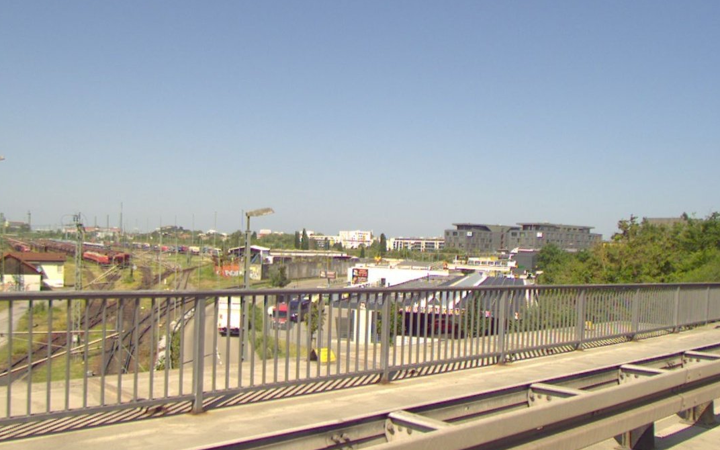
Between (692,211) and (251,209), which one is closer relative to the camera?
(251,209)

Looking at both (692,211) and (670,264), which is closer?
(670,264)

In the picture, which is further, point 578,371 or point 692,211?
point 692,211

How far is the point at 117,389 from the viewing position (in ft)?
137

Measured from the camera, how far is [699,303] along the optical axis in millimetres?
15228

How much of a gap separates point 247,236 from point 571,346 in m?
10.3

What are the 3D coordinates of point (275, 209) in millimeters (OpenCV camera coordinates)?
(-2460, -407, 19003)

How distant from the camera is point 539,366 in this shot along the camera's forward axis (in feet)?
28.3

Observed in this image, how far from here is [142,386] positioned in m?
42.5

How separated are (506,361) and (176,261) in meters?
70.0

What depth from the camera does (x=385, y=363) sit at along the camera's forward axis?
26.4 ft

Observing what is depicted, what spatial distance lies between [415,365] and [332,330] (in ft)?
4.36

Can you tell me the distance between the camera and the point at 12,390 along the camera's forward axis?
3941 cm

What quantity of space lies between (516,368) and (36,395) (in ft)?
125

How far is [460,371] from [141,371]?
43.4 metres

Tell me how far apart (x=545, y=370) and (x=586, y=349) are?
234 cm

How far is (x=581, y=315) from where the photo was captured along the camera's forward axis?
10.5m

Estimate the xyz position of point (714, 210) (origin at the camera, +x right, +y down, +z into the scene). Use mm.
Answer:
(38522, -1371, 77400)

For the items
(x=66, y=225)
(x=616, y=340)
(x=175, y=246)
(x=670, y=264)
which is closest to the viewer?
(x=616, y=340)

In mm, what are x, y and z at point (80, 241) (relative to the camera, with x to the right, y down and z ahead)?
(-22221, 1231, 51049)

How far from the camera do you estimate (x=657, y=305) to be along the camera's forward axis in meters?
13.1

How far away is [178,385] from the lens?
39.0 m

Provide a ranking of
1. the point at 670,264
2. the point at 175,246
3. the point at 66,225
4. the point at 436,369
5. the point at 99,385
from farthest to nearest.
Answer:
the point at 175,246
the point at 670,264
the point at 66,225
the point at 99,385
the point at 436,369
